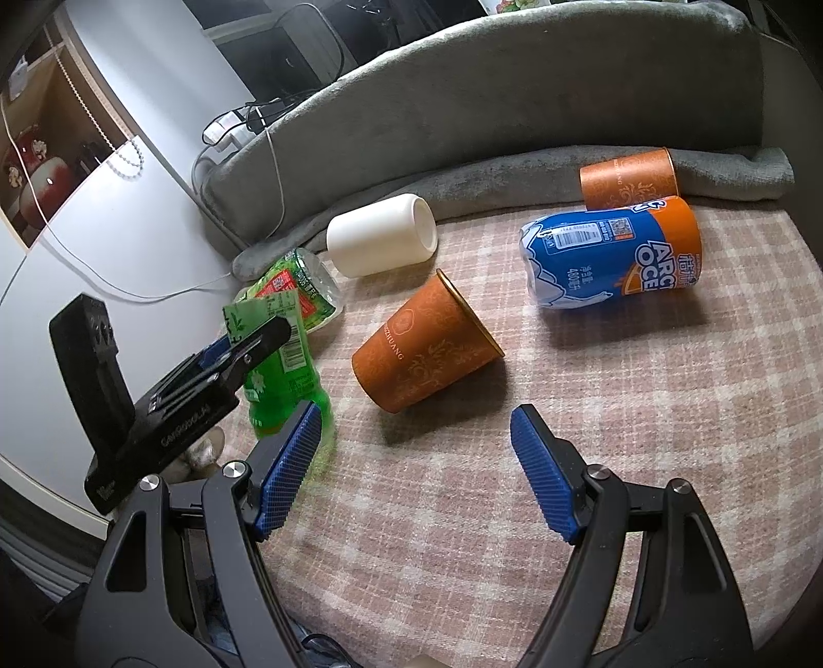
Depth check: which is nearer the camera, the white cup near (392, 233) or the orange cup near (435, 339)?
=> the orange cup
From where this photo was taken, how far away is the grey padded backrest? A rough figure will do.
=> approximately 20 cm
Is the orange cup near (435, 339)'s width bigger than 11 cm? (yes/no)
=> no
